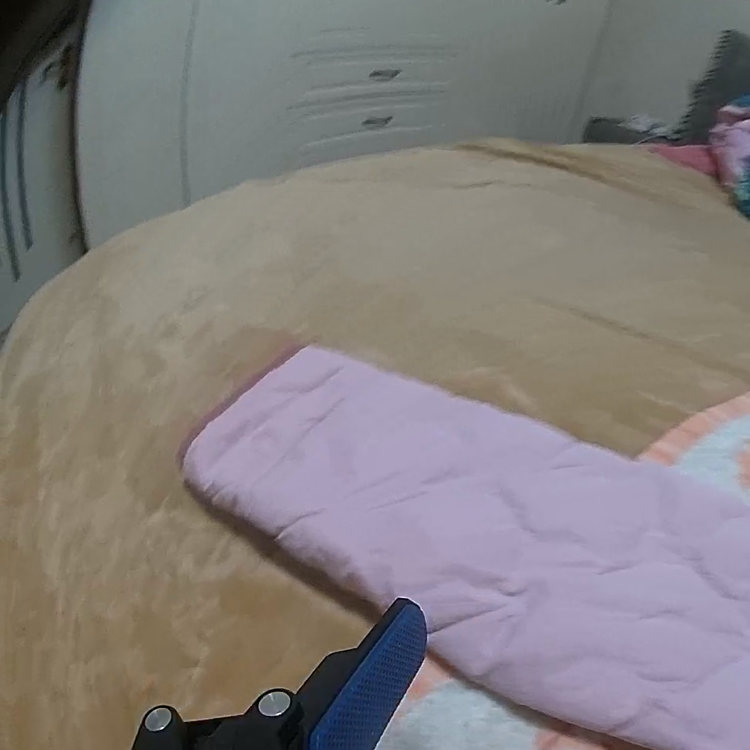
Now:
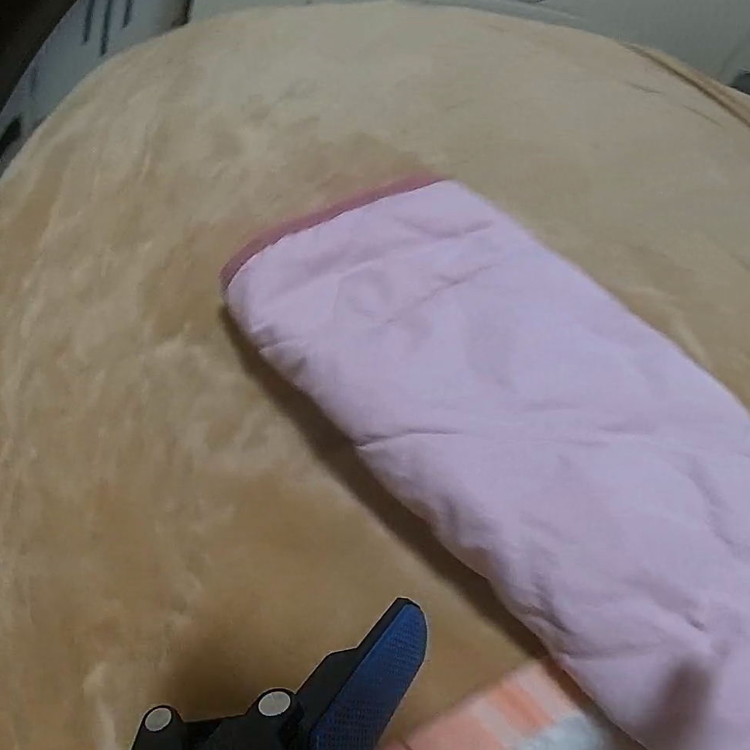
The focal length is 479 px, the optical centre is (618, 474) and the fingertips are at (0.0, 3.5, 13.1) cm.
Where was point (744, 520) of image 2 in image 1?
[549, 513]
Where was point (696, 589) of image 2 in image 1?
[503, 569]
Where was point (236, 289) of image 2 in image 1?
[188, 466]
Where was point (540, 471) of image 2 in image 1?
[378, 519]
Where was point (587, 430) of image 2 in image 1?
[411, 486]
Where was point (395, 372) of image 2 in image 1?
[286, 487]
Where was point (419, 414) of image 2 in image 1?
[301, 507]
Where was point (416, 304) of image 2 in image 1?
[297, 442]
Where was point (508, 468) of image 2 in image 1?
[356, 523]
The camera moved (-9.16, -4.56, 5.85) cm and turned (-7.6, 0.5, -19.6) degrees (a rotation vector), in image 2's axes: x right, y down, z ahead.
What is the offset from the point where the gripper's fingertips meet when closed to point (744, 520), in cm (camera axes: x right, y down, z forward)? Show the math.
Same point in image 1: (549, 513)
Lens distortion: small
With the camera's turn undone = (549, 513) rotated by (7.6, -0.5, 19.6) degrees = (546, 424)
Disparity in x = 546 − 744 = -198 px
Pixels from centre = 546 − 618 = -72 px
Depth = (focal length × move right − pixels from centre × move ahead) ÷ disparity = (479 × (-9.16) − (-72) × 5.85) ÷ (-198) = (-4387.64 − (-421.2)) ÷ (-198) = -3966.44 ÷ (-198) = 20.0 cm
Right of the camera = (x − centre x) × depth ÷ focal length = (744 − 618) × 20.0 ÷ 479 = 5.3 cm
Down from the camera = (y − centre y) × depth ÷ focal length = (520 − 474) × 20.0 ÷ 479 = 1.9 cm
Offset = (right, down, depth) − fingertips = (5.3, 1.9, 20.0) − (0.0, 3.5, 13.1) = (5.3, -1.6, 6.9) cm
Between the fingers? no
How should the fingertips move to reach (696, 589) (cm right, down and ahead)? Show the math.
Same point in image 1: (503, 569)
Lens distortion: small
With the camera's turn undone = (503, 569) rotated by (7.6, -0.5, 19.6) degrees = (486, 462)
Disparity in x = 486 − 696 = -210 px
Pixels from centre = 486 − 618 = -132 px
Depth = (focal length × move right − pixels from centre × move ahead) ÷ disparity = (479 × (-9.16) − (-132) × 5.85) ÷ (-210) = (-4387.64 − (-772.2)) ÷ (-210) = -3615.44 ÷ (-210) = 17.2 cm
Right of the camera ≈ 2.9 cm
Down from the camera ≈ 4.3 cm
Offset = (right, down, depth) − fingertips = (2.9, 4.3, 17.2) − (0.0, 3.5, 13.1) = (2.9, 0.8, 4.1) cm
Between the fingers? no
